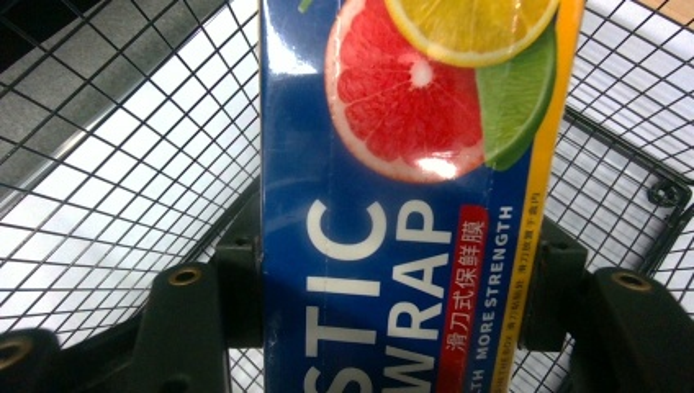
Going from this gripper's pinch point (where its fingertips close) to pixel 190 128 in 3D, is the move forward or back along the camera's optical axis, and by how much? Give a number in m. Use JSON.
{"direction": "forward", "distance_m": 0.121}

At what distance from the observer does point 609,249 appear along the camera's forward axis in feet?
0.65

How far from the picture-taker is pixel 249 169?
223 millimetres

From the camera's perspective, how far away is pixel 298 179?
0.06m

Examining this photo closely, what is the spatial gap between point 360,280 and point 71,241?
0.23 meters

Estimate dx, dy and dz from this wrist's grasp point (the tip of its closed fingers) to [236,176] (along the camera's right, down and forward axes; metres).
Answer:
(-0.078, -0.019, 0.110)

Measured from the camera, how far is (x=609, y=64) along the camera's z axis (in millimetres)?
221

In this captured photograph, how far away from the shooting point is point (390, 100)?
5.4 cm

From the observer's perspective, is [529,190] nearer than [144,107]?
Yes

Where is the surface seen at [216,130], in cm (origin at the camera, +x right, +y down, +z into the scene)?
(-8.4, -4.3, 23.1)

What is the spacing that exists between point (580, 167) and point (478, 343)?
192 mm

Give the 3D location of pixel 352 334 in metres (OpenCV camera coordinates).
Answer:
(0.001, 0.024, 0.061)

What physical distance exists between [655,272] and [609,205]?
4.2 centimetres

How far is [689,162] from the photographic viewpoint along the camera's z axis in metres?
0.20

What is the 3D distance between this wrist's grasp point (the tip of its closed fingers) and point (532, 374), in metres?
0.14

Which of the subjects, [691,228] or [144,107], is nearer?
[691,228]

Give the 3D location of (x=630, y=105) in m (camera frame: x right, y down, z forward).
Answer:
(0.172, -0.055, 0.213)

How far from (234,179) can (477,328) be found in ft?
0.62

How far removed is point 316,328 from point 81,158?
24.4 centimetres

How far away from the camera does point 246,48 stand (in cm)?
24.7

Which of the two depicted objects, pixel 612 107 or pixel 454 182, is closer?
pixel 454 182

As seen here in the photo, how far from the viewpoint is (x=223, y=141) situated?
22.8 centimetres

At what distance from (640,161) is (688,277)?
0.07m

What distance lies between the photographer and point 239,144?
8.93 inches

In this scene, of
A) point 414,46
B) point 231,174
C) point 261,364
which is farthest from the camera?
point 231,174

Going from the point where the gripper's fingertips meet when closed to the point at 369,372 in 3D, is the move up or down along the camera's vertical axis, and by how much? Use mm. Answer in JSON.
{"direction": "down", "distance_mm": 24}

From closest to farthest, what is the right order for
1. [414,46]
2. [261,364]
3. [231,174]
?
[414,46], [261,364], [231,174]
